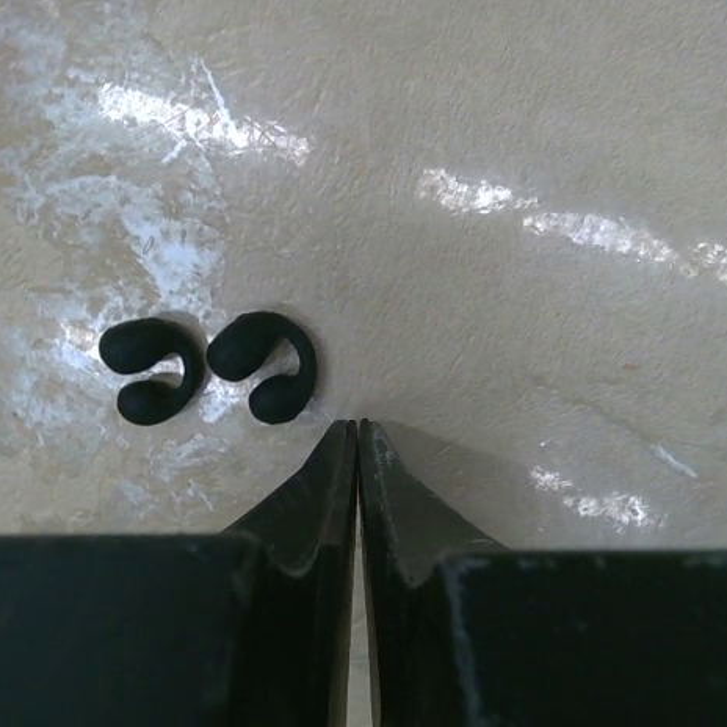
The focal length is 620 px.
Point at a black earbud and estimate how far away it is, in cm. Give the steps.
Pixel: (243, 347)
Edges: (231, 322), (306, 403)
Span in the image = sqrt((306 - 231)**2 + (403 - 322)**2) = 110 px
Real span ~ 2.6 cm
Distance from the camera = focal length * real span / span in the image = 620 * 2.6 / 110 = 14.7 cm
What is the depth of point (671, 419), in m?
0.142
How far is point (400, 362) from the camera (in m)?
0.149
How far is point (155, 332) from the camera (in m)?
0.152
